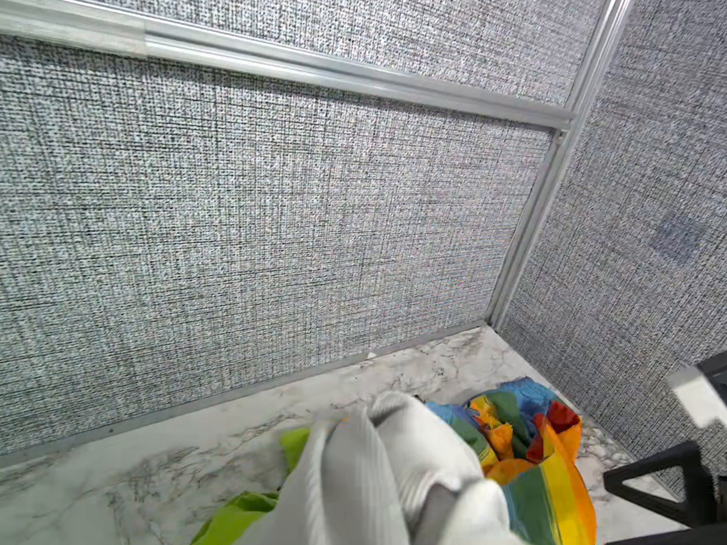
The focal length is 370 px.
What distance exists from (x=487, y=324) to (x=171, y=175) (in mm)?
769

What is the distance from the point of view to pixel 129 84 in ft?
1.37

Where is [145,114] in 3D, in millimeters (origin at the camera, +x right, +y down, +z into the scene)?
(-234, -160, 437)

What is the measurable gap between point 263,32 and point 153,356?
0.44 m

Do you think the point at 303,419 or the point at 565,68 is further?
the point at 565,68

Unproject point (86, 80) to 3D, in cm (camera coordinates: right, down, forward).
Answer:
(-27.0, -17.5, 40.3)

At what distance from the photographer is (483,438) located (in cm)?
48.2

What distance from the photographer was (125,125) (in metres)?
0.43

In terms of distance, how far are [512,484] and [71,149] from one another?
584 mm

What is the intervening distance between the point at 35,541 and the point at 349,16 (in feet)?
2.20

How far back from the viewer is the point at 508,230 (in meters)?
0.84

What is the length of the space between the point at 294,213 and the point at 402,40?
0.27 m

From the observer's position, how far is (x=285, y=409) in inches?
23.97

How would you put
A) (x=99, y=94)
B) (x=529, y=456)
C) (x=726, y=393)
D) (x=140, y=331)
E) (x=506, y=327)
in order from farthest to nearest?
(x=506, y=327) → (x=140, y=331) → (x=529, y=456) → (x=99, y=94) → (x=726, y=393)

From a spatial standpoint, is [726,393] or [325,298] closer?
[726,393]

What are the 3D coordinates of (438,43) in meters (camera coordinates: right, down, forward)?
(0.112, -0.309, 0.544)

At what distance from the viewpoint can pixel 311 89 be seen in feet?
1.64

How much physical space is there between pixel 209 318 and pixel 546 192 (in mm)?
717

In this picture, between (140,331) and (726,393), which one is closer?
(726,393)

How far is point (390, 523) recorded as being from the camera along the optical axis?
2.89 inches

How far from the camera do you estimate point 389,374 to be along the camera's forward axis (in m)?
0.71

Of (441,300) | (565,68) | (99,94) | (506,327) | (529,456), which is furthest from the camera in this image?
(506,327)

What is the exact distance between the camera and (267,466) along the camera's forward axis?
1.722ft
